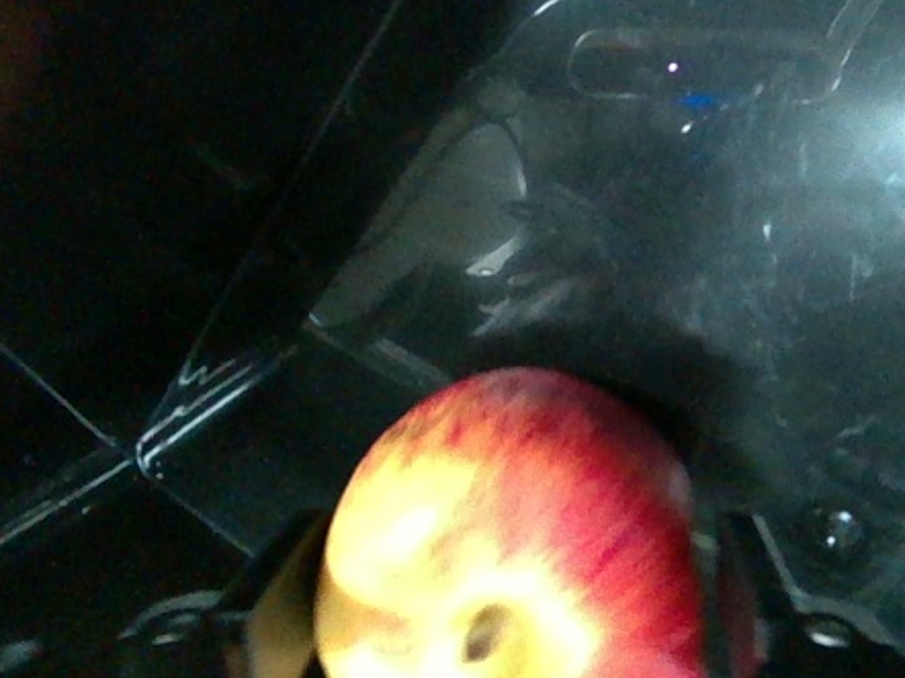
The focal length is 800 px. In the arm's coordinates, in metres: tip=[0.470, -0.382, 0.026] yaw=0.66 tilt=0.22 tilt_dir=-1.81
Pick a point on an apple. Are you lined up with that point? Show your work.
Apple: at (516, 556)
Going straight down, the gripper lands at: (523, 569)
Offset right in the image ≈ 0.008 m
Offset up in the image ≈ 0.024 m
Image right, in the arm's axes = (cos(yaw), sin(yaw)) = (cos(0.66), sin(0.66)) = (0.790, 0.613)
Image up, in the arm's axes = (-sin(yaw), cos(yaw)) = (-0.613, 0.790)
Move = offset right · image right + offset up · image up = 0.008 · (0.790, 0.613) + 0.024 · (-0.613, 0.790) = (-0.008, 0.024) m
Target = tip + move = (0.470, -0.382) + (-0.008, 0.024) = (0.462, -0.358) m
Length of the move = √((-0.008)² + 0.024²) = 0.025 m
Lined up (within 0.02 m)? 0.025 ≥ 0.02, so no
